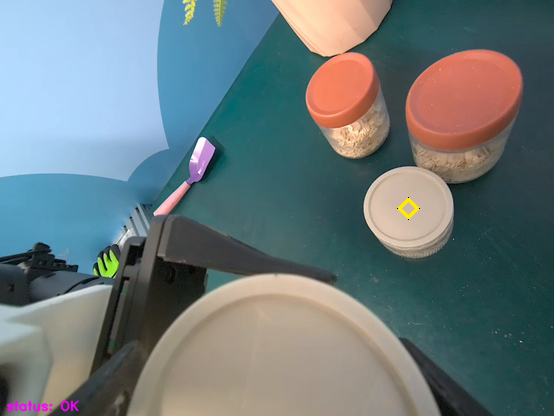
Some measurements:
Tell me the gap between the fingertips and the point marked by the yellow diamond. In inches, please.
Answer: 8.9 inches.
